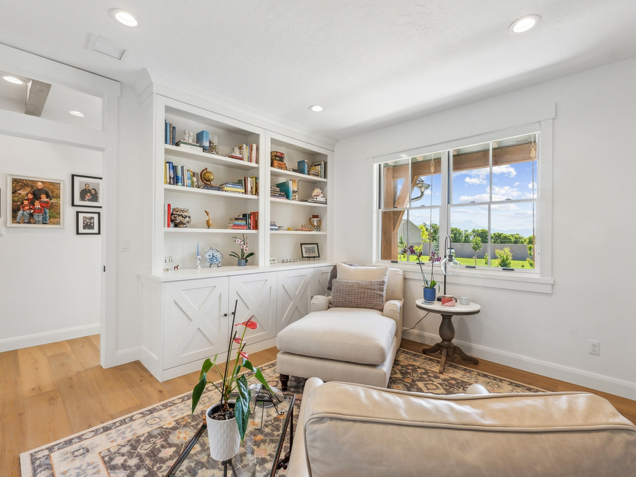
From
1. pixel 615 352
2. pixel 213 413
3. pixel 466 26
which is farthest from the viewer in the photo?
pixel 615 352

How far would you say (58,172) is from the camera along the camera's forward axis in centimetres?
355

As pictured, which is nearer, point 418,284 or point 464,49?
point 464,49

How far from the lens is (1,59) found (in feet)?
7.40

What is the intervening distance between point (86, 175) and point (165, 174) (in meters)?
1.65

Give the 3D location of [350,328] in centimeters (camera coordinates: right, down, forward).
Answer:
(25, 68, 233)

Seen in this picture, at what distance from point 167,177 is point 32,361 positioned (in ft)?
7.07

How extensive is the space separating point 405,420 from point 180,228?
2.79 meters

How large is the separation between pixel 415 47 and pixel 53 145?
3.90 meters

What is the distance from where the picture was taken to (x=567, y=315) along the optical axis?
2546 mm

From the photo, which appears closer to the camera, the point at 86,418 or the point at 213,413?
the point at 213,413

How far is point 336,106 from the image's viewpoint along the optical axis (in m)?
3.22

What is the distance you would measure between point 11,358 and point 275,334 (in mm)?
2506

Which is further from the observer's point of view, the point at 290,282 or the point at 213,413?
the point at 290,282

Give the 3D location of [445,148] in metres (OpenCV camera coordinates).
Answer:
(1.37, -0.97, 3.30)

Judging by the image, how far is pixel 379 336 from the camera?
2.23m

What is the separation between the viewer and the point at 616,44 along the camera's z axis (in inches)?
83.3

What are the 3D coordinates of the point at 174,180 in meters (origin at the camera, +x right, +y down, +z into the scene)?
(-1.33, -0.54, 2.91)

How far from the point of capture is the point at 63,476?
1.54 m

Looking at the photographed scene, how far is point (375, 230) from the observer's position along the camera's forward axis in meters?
3.94

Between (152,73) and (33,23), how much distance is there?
2.39 feet

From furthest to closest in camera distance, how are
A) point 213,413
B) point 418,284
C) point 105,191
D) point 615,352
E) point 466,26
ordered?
point 418,284
point 105,191
point 615,352
point 466,26
point 213,413

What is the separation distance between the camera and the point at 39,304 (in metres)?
3.43
